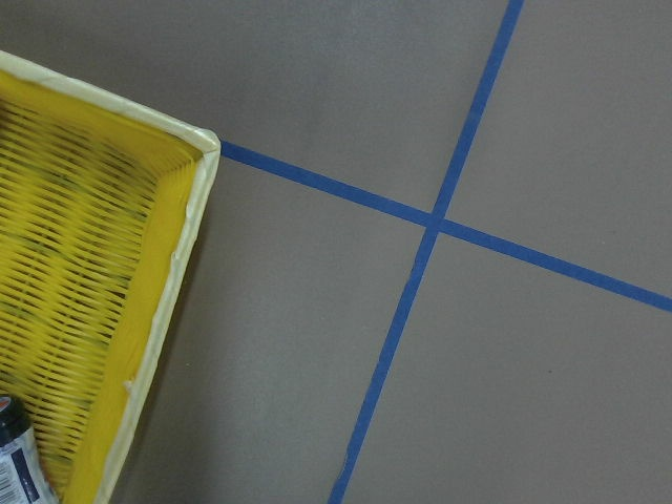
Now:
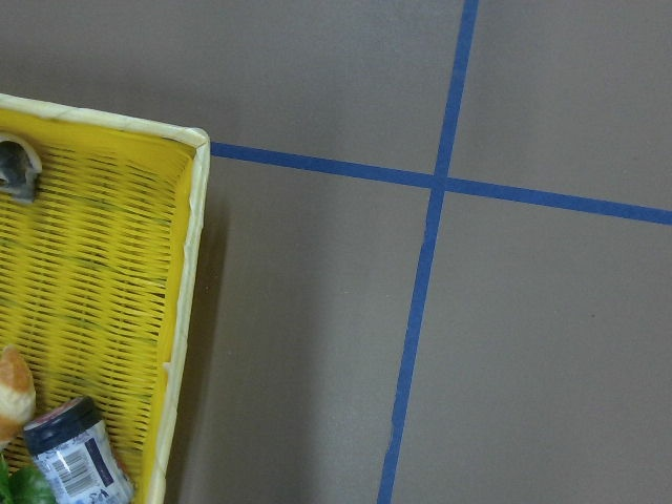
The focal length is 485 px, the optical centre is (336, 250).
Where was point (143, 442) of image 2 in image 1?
[74, 451]
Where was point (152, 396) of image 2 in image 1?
[94, 403]
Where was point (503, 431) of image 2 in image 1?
[450, 469]
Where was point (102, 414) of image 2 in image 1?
[30, 417]
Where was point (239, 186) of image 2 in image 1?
[228, 188]
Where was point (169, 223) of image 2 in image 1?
[144, 217]
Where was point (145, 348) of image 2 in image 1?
[92, 349]
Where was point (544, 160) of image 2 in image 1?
[536, 218]
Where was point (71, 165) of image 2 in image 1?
[31, 128]
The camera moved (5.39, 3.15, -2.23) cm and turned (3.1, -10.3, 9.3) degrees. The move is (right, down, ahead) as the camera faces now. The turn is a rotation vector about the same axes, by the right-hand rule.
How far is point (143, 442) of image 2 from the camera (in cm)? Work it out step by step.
In image 1: (74, 451)
Lens distortion: small
Corrected for the turn = (74, 451) rotated by (-3.1, 10.3, -9.3) degrees = (208, 498)
Parallax in x = 208 - 143 = 65 px
Pixels from centre = 208 - 336 = -128 px
Depth = (focal length * move right - pixels from centre * move ahead) / parallax = (485 * 5.39 - (-128) * (-2.23)) / 65 = (2614.15 - 285.44) / 65 = 2328.71 / 65 = 35.8 cm
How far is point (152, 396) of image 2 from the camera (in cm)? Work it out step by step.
In image 1: (94, 403)
Lens distortion: small
Corrected for the turn = (94, 403) rotated by (-3.1, 10.3, -9.3) degrees = (219, 450)
Parallax in x = 219 - 152 = 67 px
Pixels from centre = 219 - 336 = -117 px
Depth = (focal length * move right - pixels from centre * move ahead) / parallax = (485 * 5.39 - (-117) * (-2.23)) / 67 = (2614.15 - 260.91) / 67 = 2353.24 / 67 = 35.1 cm
